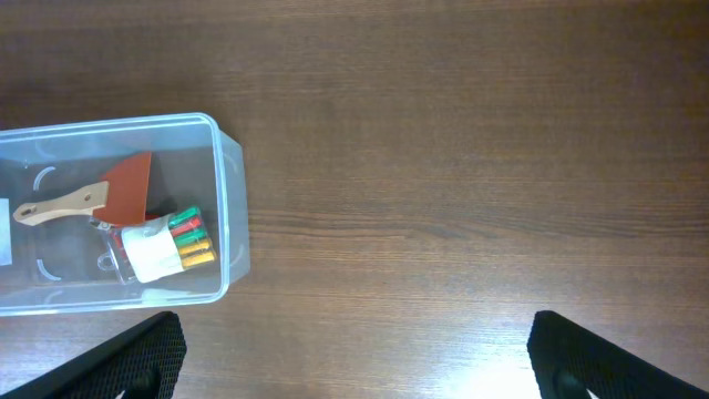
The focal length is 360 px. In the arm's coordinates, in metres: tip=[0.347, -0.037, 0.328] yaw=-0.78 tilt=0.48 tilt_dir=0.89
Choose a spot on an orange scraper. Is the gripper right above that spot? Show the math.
Orange scraper: pixel (109, 200)
Spot straight below the gripper: (366, 242)
Gap right in the picture ≈ -0.307 m
Gap up in the picture ≈ 0.048 m
Picture right, in the arm's axes = (cos(yaw), sin(yaw)) = (cos(-0.78), sin(-0.78)) = (0.711, -0.703)
Picture up, in the arm's axes = (-sin(yaw), cos(yaw)) = (0.703, 0.711)
Move = gap right * picture right + gap up * picture up = -0.307 * (0.711, -0.703) + 0.048 * (0.703, 0.711) = (-0.185, 0.250) m
Target = tip + move = (0.347, -0.037) + (-0.185, 0.250) = (0.162, 0.213) m
Length of the move = sqrt((-0.185)^2 + 0.250^2) = 0.311 m
Lined up (within 0.02 m)? 0.311 >= 0.02, so no
